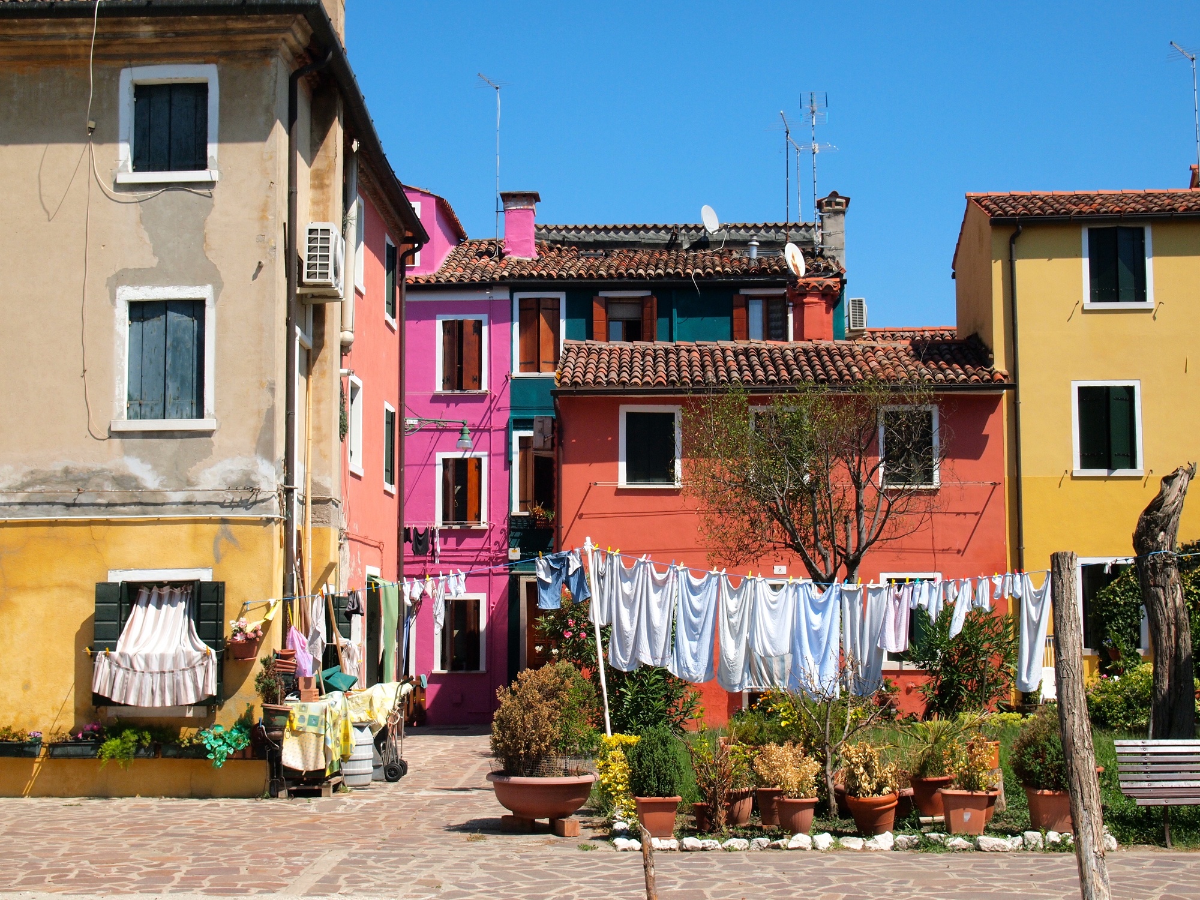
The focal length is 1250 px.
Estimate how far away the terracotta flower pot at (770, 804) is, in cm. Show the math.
Edges: (768, 787), (768, 826)
Physical span ~ 36.8 cm
Apparent span = 826 - 787 = 39 px
Distance from the camera = focal length * physical span / apparent span = 1250 * 36.8 / 39 = 1179.5 cm
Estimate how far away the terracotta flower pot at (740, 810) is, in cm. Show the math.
Edges: (739, 788), (739, 826)
Physical span ~ 36.7 cm
Apparent span = 826 - 788 = 38 px
Distance from the camera = focal length * physical span / apparent span = 1250 * 36.7 / 38 = 1207.2 cm
